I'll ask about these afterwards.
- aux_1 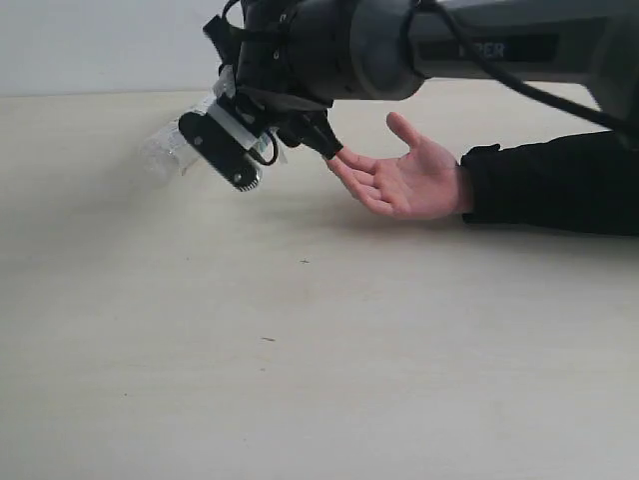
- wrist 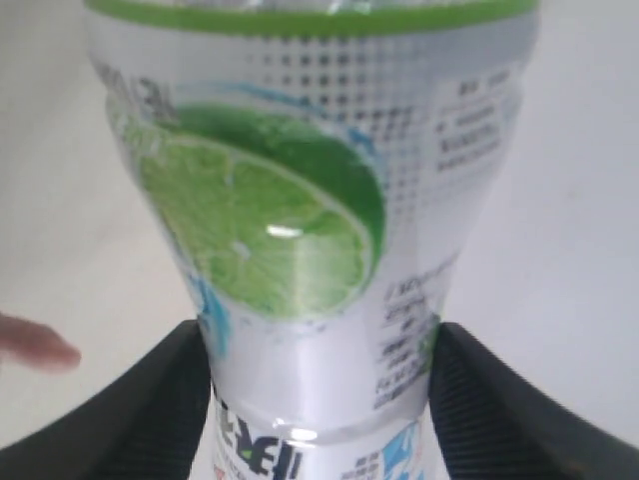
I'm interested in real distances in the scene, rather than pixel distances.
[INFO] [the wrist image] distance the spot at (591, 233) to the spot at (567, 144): 2.4 inches
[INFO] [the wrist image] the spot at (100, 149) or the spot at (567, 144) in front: the spot at (100, 149)
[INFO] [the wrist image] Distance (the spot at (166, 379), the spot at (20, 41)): 6.0 inches
